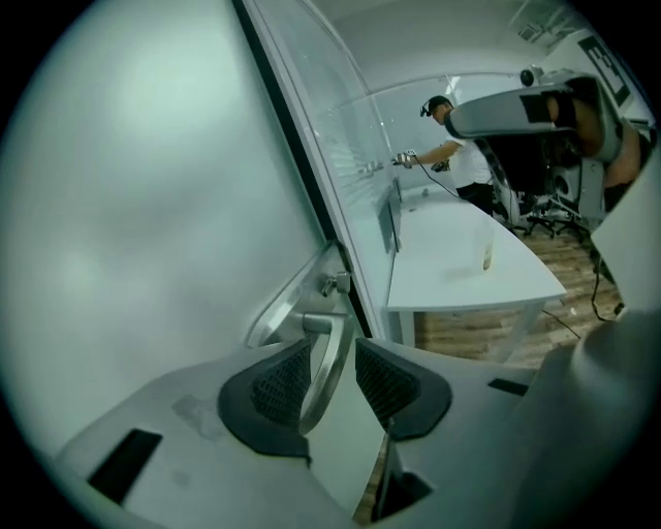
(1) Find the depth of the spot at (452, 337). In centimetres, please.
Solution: 90.8 cm
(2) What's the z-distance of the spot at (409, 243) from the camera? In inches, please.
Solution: 29.9 in
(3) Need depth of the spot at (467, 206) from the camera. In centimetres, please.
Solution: 94.2 cm
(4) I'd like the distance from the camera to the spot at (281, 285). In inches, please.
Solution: 6.4 in
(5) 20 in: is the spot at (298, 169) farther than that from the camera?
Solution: no
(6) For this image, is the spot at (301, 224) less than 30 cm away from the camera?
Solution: yes
